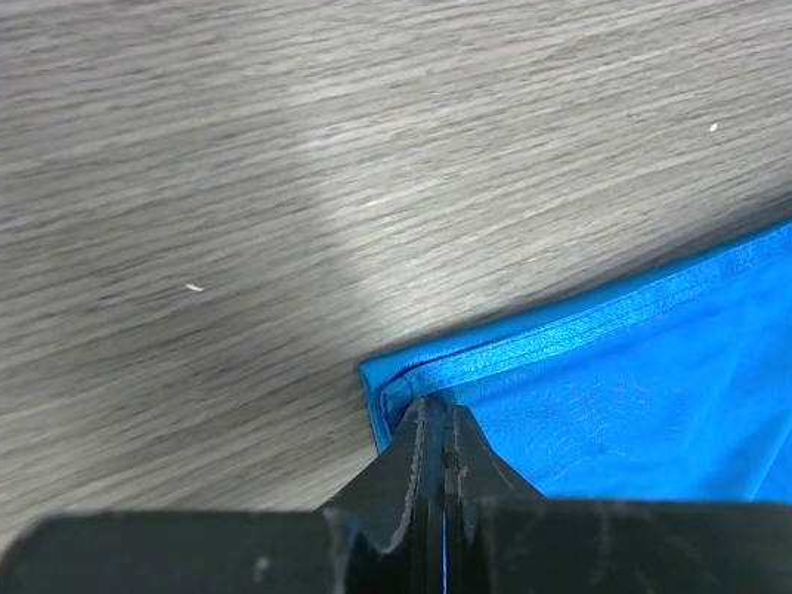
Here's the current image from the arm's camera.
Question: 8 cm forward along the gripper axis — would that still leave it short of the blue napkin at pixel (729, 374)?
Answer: No

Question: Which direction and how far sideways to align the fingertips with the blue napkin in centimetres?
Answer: 10 cm right

